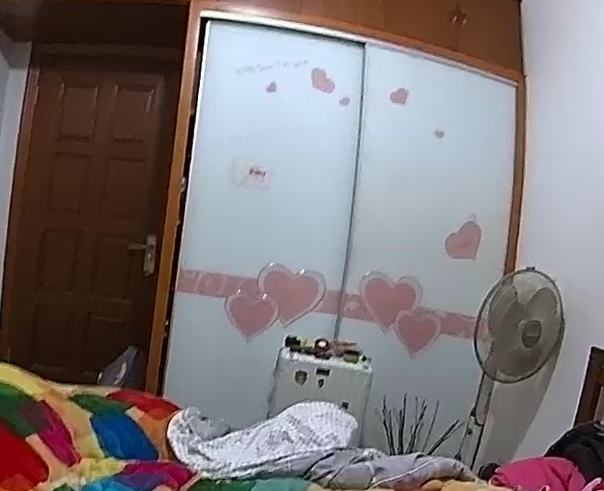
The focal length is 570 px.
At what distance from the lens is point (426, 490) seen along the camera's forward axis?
92.6cm

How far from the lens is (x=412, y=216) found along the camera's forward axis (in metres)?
2.487

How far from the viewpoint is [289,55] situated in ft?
7.963

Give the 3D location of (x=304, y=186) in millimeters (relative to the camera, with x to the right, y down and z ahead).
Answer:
(16, -250, 2419)

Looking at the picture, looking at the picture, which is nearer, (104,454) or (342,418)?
(104,454)

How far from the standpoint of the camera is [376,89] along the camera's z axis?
2.477 metres

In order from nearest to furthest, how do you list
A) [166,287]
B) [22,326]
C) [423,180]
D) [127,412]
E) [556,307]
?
[127,412]
[556,307]
[166,287]
[423,180]
[22,326]

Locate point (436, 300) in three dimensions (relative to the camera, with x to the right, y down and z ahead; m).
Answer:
(0.608, 0.220, 2.490)

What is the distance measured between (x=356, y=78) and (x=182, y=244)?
107.3 cm

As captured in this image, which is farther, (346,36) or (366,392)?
(346,36)

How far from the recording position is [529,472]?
150.0 centimetres

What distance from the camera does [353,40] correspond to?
245.6 centimetres

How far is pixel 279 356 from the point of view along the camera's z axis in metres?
2.164

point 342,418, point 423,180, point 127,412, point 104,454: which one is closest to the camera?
point 104,454

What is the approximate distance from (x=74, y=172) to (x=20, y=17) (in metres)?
0.902

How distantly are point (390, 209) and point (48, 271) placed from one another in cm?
178.4

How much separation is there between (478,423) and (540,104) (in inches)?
56.92

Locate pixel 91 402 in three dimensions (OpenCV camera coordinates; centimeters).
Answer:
(-48.4, 35.9, 121.1)

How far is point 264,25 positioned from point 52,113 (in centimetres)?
127.7

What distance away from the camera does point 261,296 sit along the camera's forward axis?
7.810 feet

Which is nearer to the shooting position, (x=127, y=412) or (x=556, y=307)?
(x=127, y=412)

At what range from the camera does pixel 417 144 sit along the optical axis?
98.38 inches

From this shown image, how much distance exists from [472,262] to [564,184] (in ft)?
1.891
